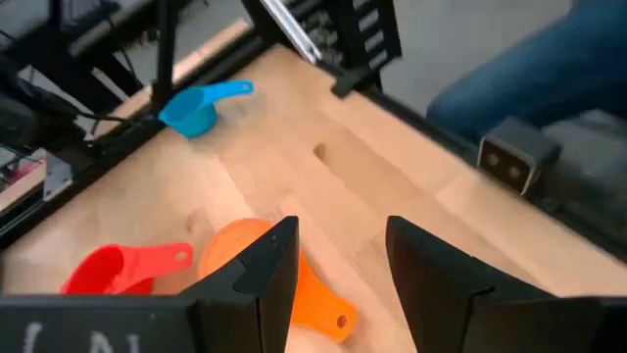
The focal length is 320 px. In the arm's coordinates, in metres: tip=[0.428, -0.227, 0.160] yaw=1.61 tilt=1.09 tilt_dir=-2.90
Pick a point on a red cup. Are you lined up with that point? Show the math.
Red cup: at (119, 270)
Spot straight below the gripper: (411, 341)
Gap right in the image ≈ -0.282 m
Gap up in the image ≈ 0.084 m
Image right, in the arm's axes = (cos(yaw), sin(yaw)) = (cos(1.61), sin(1.61)) = (-0.039, 0.999)
Image up, in the arm's axes = (-sin(yaw), cos(yaw)) = (-0.999, -0.039)
Move = gap right × image right + gap up × image up = -0.282 × (-0.039, 0.999) + 0.084 × (-0.999, -0.039) = (-0.073, -0.285) m
Goal = tip + move = (0.428, -0.227) + (-0.073, -0.285) = (0.355, -0.512) m
Length of the move = √((-0.073)² + (-0.285)²) = 0.294 m
Lined up (within 0.02 m)? 0.294 ≥ 0.02, so no
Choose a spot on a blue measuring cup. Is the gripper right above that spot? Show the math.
Blue measuring cup: at (188, 114)
Spot straight below the gripper: (411, 341)
Gap right in the image ≈ -0.250 m
Gap up in the image ≈ 0.309 m
Image right, in the arm's axes = (cos(yaw), sin(yaw)) = (cos(1.61), sin(1.61)) = (-0.039, 0.999)
Image up, in the arm's axes = (-sin(yaw), cos(yaw)) = (-0.999, -0.039)
Move = gap right × image right + gap up × image up = -0.250 × (-0.039, 0.999) + 0.309 × (-0.999, -0.039) = (-0.299, -0.262) m
Goal = tip + move = (0.428, -0.227) + (-0.299, -0.262) = (0.129, -0.489) m
Length of the move = √((-0.299)² + (-0.262)²) = 0.398 m
Lined up (within 0.02 m)? 0.398 ≥ 0.02, so no
